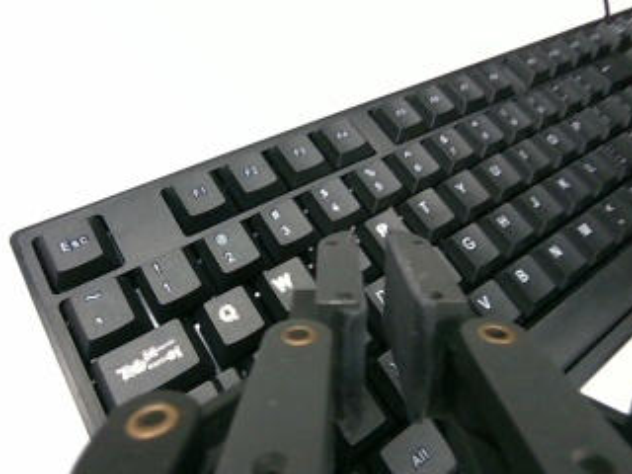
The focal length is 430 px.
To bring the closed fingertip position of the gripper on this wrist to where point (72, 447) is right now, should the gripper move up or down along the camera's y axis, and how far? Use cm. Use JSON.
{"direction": "down", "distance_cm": 4.9}

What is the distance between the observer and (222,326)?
0.386ft

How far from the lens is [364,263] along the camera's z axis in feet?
0.402

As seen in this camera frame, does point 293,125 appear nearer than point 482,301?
No

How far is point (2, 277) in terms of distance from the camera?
138mm

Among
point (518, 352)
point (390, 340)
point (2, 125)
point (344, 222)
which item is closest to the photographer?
point (518, 352)

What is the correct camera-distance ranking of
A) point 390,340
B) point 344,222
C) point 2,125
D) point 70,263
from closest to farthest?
point 390,340 → point 70,263 → point 344,222 → point 2,125

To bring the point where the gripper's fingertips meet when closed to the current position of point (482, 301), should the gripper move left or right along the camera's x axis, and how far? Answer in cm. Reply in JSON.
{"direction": "right", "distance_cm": 3.8}

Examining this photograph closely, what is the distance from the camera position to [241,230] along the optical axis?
13.3cm

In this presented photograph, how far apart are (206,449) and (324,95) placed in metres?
0.173

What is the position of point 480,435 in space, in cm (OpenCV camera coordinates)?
(2.5, 3.1, 6.5)

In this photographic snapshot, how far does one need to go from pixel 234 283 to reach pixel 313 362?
69 mm

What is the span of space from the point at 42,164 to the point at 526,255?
177 millimetres

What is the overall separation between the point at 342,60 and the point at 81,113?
0.123m

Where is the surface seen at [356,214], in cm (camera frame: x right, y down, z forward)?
(1.4, -0.8, 14.3)

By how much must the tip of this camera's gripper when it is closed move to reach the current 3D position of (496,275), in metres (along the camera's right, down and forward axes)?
(0.045, 0.005, 0.027)

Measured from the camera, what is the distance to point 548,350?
129 mm

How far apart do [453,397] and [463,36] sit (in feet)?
0.765

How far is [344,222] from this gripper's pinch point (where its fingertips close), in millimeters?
32

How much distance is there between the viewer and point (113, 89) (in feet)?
0.606

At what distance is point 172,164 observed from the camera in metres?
0.169

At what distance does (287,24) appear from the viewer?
22.7 centimetres

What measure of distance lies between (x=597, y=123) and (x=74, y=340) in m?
0.219

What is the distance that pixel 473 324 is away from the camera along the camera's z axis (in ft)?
0.235

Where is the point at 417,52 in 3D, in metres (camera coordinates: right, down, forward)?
(0.056, -0.101, 0.231)

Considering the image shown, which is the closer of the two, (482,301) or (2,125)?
(482,301)

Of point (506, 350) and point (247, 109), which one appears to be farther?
point (247, 109)
